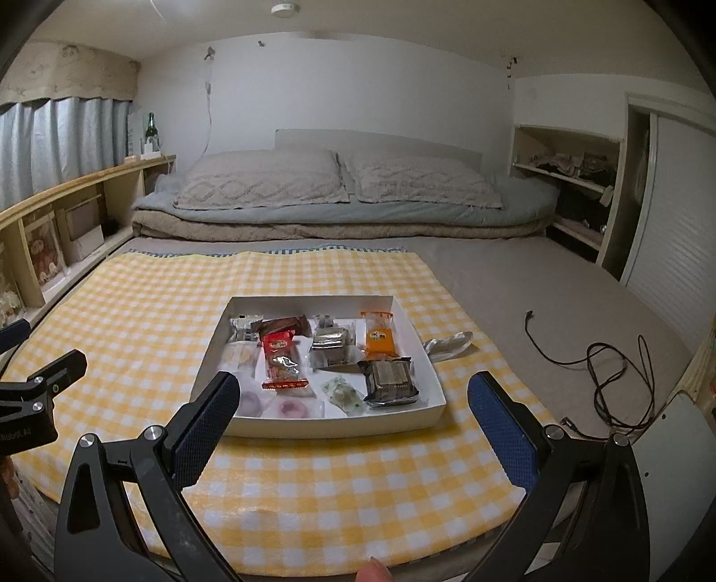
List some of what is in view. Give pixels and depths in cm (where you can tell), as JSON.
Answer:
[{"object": "red packet", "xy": [280, 358], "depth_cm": 36.9}, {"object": "brown bar", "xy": [286, 323], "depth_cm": 46.3}, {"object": "yellow checked cloth", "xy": [134, 286], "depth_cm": 52.8}, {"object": "black cable", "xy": [603, 384]}, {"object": "pale green sweet", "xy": [342, 389], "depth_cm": 33.7}, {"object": "orange packet", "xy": [379, 336], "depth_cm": 42.9}]

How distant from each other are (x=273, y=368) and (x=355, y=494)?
0.20 metres

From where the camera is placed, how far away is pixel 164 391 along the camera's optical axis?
12.30 inches

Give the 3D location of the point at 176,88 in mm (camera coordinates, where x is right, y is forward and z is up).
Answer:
(-912, 903, 1074)

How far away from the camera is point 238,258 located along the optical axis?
711 mm

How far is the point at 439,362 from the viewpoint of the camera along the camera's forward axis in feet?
1.36

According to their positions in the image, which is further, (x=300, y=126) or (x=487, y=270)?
(x=300, y=126)

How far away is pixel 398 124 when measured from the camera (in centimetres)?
121.4

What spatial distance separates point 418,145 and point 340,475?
4.828 ft

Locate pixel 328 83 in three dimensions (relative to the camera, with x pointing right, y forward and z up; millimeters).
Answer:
(-117, 1062, 1045)

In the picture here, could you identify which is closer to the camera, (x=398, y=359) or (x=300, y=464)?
(x=300, y=464)

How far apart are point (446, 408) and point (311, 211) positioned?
79.5 cm

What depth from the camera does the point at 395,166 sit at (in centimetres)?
107.0

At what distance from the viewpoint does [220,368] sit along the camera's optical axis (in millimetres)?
364

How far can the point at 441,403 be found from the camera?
0.995 feet

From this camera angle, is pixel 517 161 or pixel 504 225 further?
pixel 517 161

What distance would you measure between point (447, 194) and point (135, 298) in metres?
1.13

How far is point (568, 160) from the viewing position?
999mm
